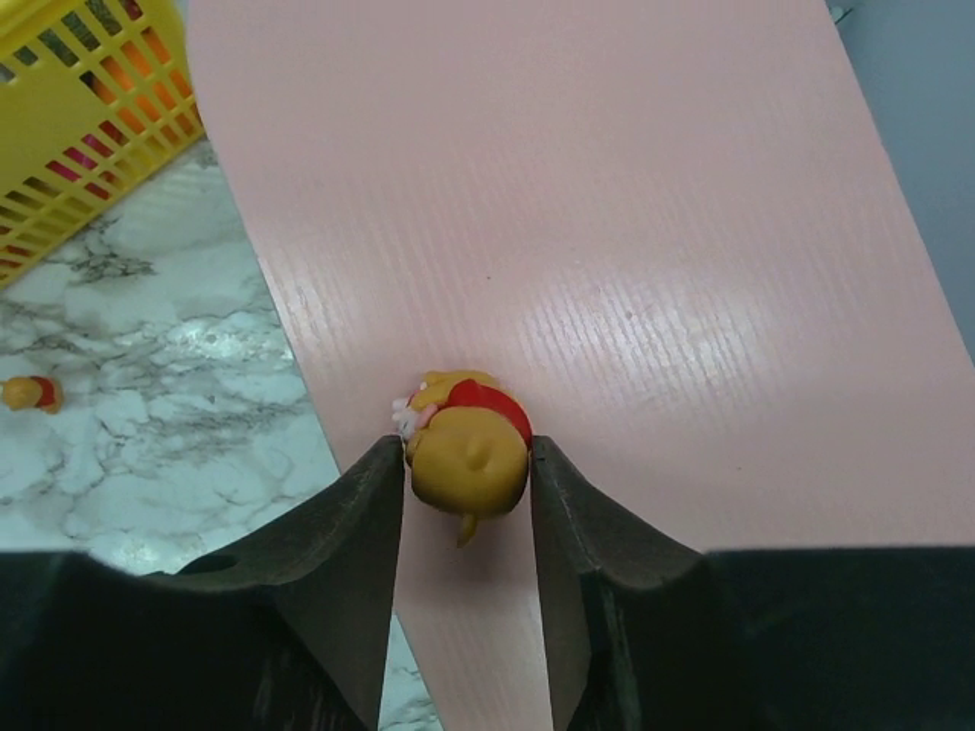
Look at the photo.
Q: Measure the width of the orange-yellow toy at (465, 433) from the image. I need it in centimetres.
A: 3 cm
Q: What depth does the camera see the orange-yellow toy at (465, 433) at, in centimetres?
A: 13 cm
